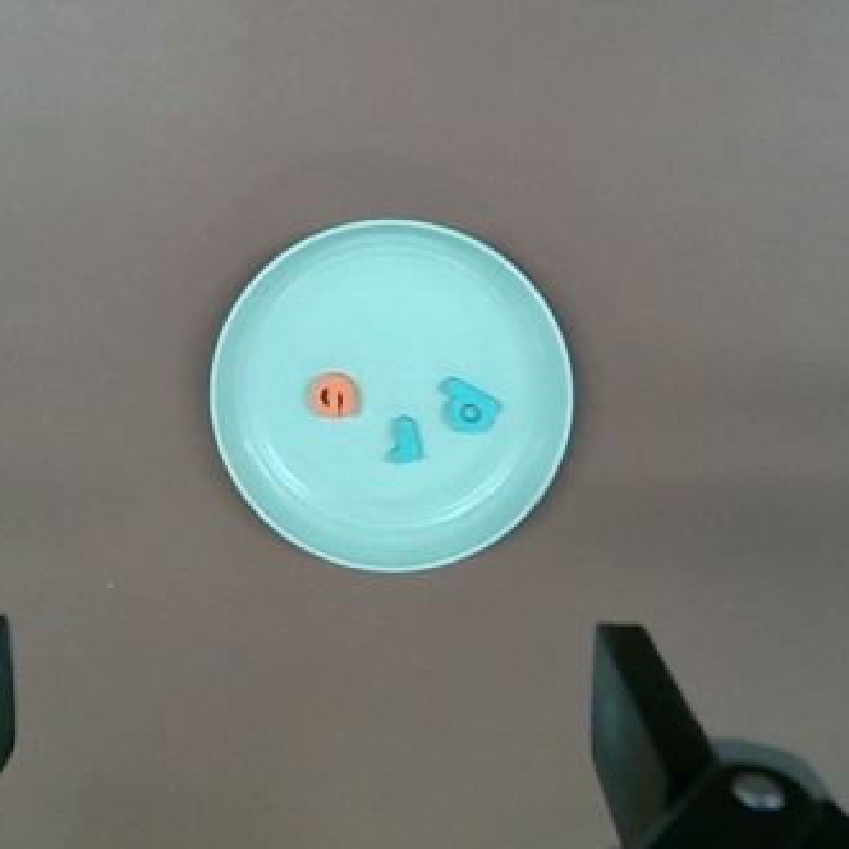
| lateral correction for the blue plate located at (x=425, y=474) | right |
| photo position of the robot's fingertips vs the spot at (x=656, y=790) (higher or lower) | higher |
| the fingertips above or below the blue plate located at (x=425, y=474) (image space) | below |
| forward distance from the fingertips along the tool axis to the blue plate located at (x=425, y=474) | 15.5 inches |
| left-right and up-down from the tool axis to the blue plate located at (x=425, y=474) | right: 1.7 inches, down: 3.7 inches |
